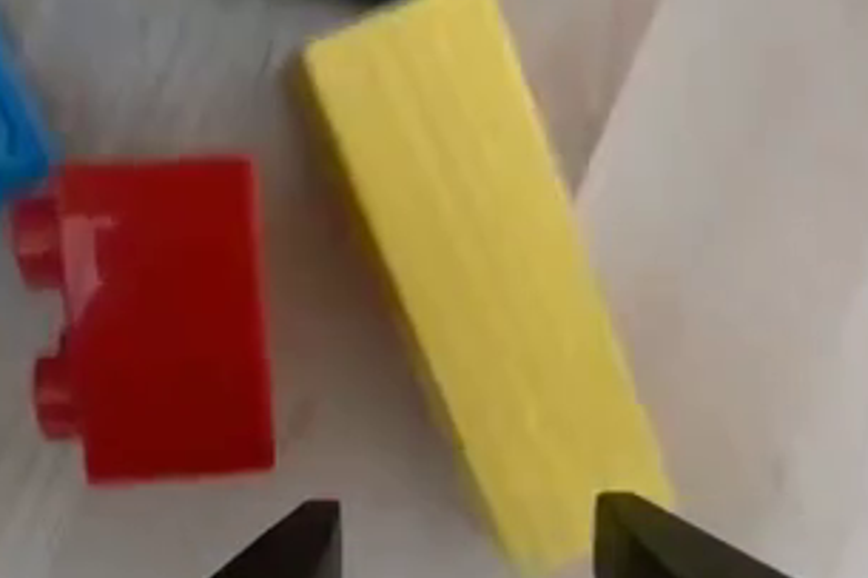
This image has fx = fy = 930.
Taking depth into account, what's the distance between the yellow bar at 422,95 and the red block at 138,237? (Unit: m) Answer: Roughly 0.038 meters.
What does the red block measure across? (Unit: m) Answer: About 0.019 meters, judging by the image.
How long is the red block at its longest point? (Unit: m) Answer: 0.031 meters or so.
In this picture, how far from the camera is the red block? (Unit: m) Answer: 0.087 meters or so.
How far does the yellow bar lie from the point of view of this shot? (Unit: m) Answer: I'd say 0.105 meters.
